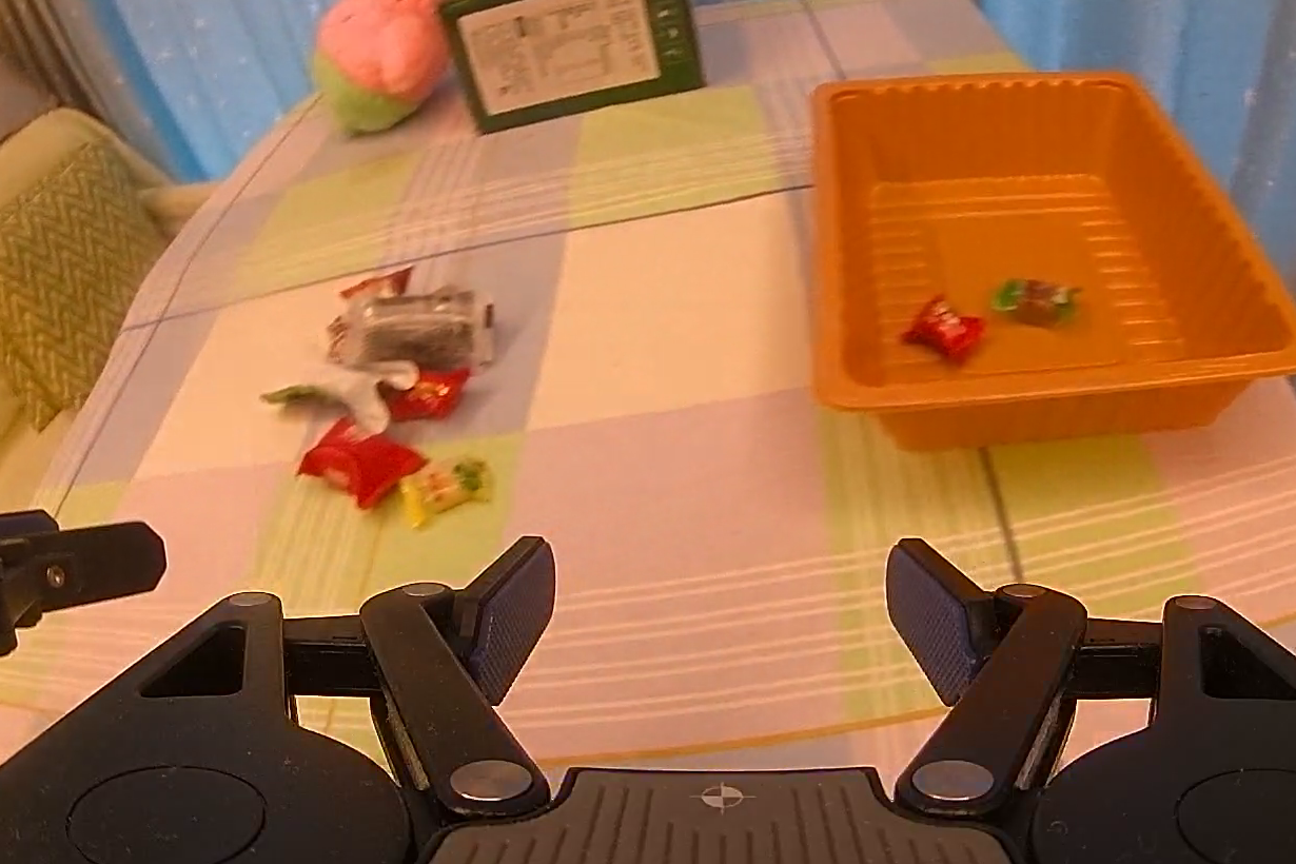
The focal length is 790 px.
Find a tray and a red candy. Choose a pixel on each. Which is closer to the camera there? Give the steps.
Tray: at (1071, 388), depth ≈ 27.5 cm
Red candy: at (942, 330), depth ≈ 37.7 cm
Depths: 27.5 < 37.7
Closer to the camera: tray
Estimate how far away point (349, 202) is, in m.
0.619
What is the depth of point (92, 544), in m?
0.153
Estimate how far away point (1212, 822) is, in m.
0.046
